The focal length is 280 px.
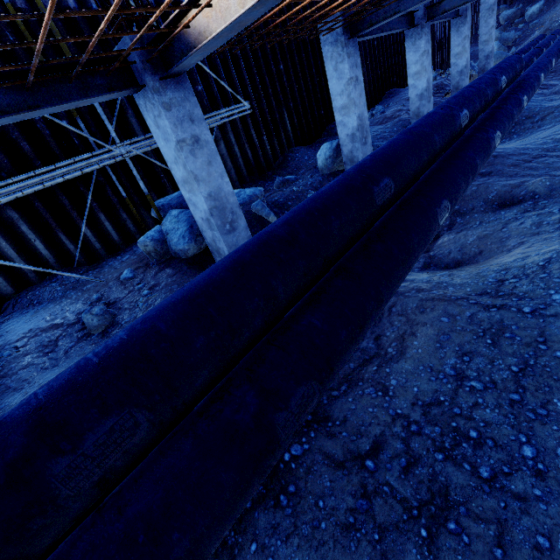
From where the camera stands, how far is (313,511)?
2129mm

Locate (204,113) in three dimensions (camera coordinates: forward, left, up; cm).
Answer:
(894, 242, 532)

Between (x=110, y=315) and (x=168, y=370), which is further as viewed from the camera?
(x=110, y=315)

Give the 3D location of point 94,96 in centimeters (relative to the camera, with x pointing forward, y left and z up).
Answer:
(338, 224, 222)

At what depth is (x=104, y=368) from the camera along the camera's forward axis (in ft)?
5.04

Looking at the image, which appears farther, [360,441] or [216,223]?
[216,223]

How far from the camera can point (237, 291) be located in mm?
1968

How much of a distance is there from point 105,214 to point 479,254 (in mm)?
8892

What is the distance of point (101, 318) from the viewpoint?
4.93m

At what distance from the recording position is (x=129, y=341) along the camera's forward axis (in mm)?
1654

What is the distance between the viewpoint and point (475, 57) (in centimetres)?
2448

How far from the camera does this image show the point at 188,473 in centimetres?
160

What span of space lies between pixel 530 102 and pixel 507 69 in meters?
8.54

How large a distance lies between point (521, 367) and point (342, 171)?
777cm

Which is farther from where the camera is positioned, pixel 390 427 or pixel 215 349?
pixel 390 427

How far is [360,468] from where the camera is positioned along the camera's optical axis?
7.56 ft

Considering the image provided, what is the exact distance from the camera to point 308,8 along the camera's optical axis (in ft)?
37.0

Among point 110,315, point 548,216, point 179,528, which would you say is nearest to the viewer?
point 179,528

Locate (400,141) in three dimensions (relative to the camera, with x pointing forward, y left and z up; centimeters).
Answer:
(372, -160, 184)

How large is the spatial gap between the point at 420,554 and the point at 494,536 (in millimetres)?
504

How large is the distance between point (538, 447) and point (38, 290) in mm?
8556

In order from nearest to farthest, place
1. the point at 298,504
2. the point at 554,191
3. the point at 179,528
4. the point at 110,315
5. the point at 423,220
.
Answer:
the point at 179,528 → the point at 298,504 → the point at 423,220 → the point at 110,315 → the point at 554,191

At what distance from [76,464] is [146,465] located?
47 cm
